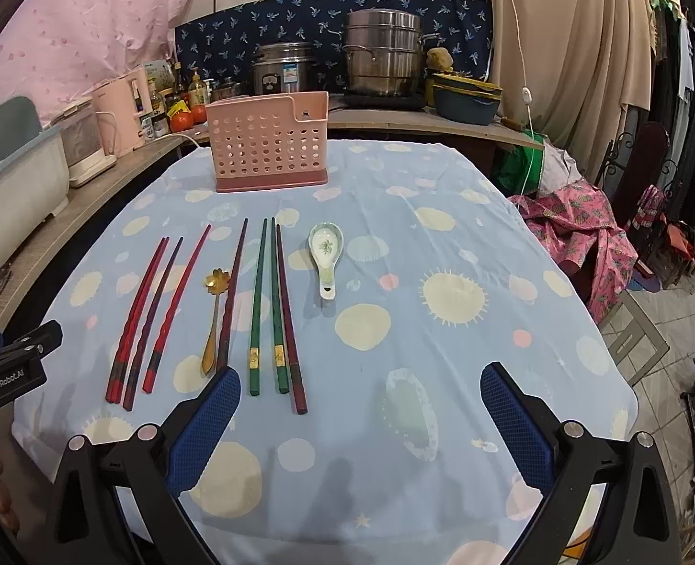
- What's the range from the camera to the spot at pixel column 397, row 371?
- Close to 217 millimeters.
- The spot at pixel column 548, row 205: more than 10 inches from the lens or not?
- Yes.
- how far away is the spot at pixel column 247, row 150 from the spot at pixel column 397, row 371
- roughly 376 millimeters
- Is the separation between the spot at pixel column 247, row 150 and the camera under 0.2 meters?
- No.
